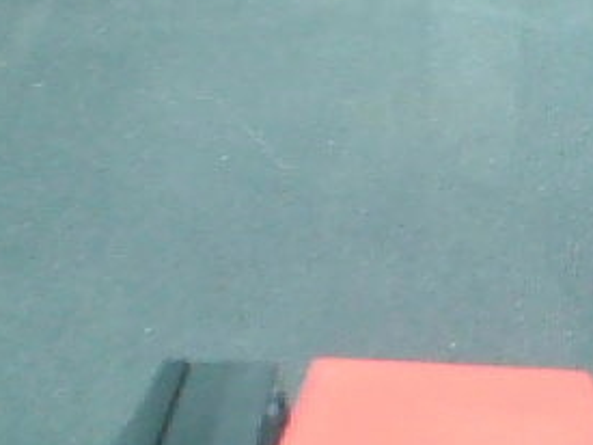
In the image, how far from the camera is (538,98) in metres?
0.521

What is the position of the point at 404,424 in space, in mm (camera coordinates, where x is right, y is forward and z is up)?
(10, 104, -19)

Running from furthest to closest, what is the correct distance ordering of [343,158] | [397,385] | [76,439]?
[343,158] > [76,439] > [397,385]

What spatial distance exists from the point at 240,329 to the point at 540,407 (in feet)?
1.068

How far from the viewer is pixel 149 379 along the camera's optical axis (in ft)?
1.365

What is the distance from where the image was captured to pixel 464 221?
0.461 metres

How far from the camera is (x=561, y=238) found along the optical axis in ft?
1.461

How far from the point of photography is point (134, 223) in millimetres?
483

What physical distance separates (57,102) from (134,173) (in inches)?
3.05

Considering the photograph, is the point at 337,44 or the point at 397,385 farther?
the point at 337,44

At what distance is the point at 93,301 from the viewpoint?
451mm

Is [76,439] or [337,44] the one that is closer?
[76,439]

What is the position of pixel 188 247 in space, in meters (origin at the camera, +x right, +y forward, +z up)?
(-0.046, 0.469, -0.010)

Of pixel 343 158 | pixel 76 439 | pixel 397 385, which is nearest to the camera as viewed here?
pixel 397 385

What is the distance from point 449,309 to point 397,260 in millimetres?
36

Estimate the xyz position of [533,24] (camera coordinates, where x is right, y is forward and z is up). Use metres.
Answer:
(0.130, 0.570, 0.109)

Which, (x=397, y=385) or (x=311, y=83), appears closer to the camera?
(x=397, y=385)

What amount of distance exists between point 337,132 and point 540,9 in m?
0.152

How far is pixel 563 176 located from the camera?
47.5cm

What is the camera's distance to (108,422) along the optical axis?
402mm

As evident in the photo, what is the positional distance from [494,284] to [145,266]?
0.147 metres

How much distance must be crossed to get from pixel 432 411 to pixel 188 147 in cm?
42.4

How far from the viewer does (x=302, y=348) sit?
419 millimetres
